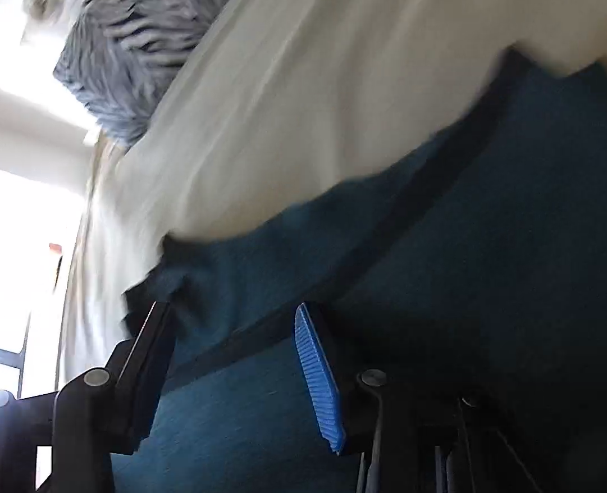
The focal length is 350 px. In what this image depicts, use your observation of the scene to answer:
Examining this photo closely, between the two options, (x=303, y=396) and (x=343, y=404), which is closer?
(x=343, y=404)

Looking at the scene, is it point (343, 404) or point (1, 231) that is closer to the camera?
point (343, 404)

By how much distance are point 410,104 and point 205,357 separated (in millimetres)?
166

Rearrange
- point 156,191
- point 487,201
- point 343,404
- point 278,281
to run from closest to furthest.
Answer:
point 343,404 → point 487,201 → point 278,281 → point 156,191

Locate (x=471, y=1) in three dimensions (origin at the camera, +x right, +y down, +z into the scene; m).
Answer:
(0.076, -0.096, 0.105)

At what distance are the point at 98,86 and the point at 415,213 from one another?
66.1 centimetres

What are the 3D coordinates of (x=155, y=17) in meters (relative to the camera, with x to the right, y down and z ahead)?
(-0.223, -0.371, 0.433)

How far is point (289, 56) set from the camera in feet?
0.665

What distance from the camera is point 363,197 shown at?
0.135m

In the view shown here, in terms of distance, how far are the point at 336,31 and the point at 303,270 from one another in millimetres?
134

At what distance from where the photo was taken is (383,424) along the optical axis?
66mm

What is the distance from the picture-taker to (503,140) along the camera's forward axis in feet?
0.314

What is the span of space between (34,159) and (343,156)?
239.5 cm

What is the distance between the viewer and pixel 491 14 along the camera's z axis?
3.87 inches

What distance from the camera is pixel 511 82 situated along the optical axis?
0.306ft

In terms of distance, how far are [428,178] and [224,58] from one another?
28.4 centimetres

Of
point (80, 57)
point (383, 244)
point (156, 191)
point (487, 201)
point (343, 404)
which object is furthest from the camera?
point (80, 57)

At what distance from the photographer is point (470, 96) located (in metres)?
0.107

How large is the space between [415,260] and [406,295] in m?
0.012

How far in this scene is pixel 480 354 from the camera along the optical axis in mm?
89

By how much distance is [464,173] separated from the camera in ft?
0.346

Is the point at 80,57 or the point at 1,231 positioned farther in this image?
the point at 1,231

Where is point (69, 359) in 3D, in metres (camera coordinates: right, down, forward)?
(-0.456, 0.239, 0.555)
